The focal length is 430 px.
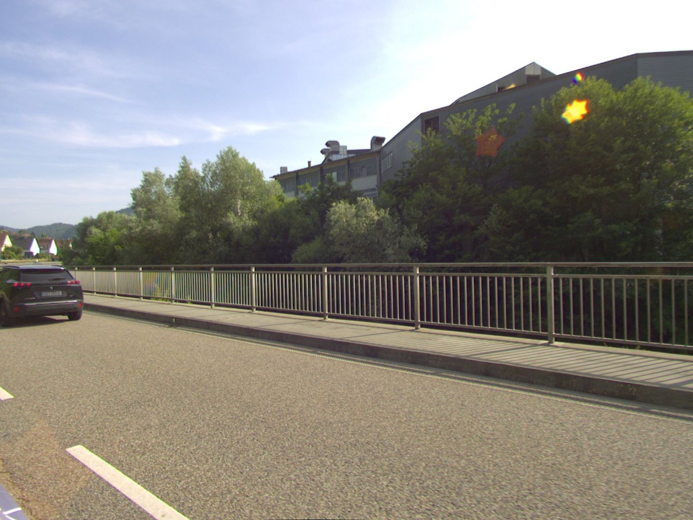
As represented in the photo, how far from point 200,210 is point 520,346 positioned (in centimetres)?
3141

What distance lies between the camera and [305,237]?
1486 inches

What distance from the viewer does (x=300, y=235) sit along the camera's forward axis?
1541 inches

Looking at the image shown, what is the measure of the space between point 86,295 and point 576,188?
25310 millimetres

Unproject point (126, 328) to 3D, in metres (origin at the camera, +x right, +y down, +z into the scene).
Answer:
(-5.37, 1.61, 10.25)

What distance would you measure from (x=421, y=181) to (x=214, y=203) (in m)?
21.3

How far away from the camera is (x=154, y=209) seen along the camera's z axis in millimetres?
48646

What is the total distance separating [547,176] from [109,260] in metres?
63.4

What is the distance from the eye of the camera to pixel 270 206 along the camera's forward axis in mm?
41749

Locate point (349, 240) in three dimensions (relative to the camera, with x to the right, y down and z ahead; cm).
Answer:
(16, -125, 2841)

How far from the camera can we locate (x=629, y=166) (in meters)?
26.5

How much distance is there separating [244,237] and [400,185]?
49.8 ft

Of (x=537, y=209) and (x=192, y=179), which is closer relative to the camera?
(x=537, y=209)

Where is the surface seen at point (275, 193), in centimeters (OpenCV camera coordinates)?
(-769, -698, 4621)

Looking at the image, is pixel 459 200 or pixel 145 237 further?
pixel 145 237

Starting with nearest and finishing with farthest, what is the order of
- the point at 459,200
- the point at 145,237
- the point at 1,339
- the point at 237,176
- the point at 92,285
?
1. the point at 1,339
2. the point at 92,285
3. the point at 459,200
4. the point at 237,176
5. the point at 145,237

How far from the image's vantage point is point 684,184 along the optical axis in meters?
24.4

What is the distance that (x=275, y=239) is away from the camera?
132ft

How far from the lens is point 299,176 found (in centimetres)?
6902

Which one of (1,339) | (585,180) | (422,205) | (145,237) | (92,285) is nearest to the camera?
(1,339)

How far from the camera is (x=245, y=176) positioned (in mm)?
42852

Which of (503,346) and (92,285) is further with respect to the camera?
(503,346)

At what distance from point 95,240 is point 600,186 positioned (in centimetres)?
7313
